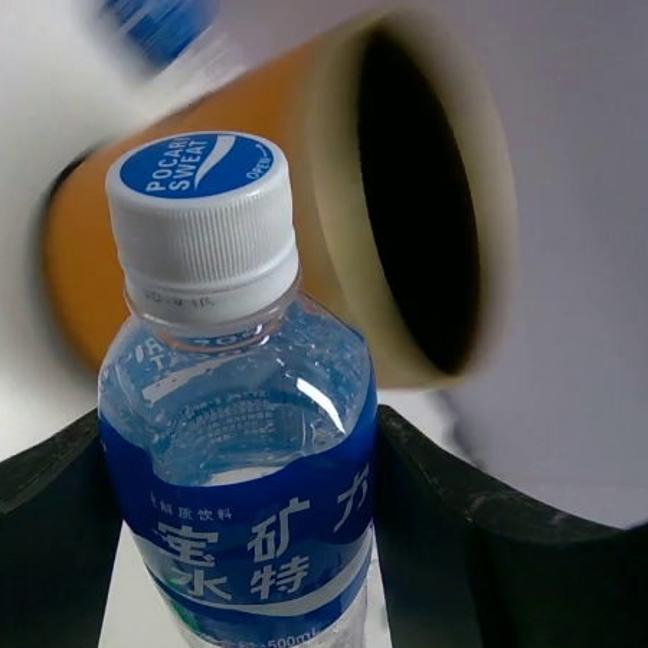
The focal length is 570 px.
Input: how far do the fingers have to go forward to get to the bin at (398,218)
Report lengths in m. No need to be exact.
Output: 0.26 m
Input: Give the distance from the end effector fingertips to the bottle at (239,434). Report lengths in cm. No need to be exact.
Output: 5 cm
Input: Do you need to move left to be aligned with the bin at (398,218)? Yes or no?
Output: No
